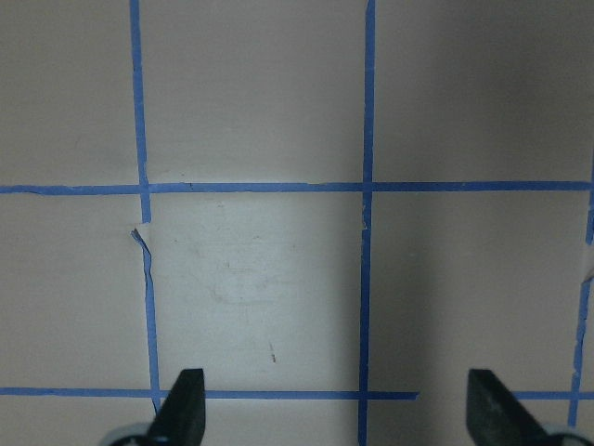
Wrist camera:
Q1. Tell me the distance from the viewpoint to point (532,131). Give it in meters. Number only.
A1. 0.446

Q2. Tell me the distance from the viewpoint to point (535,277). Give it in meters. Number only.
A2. 0.469

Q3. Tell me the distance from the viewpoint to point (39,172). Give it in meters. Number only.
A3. 0.462

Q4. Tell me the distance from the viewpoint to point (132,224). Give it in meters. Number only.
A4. 0.469

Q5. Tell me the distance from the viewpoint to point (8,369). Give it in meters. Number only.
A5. 0.498

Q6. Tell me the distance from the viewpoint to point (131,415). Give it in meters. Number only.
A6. 0.503

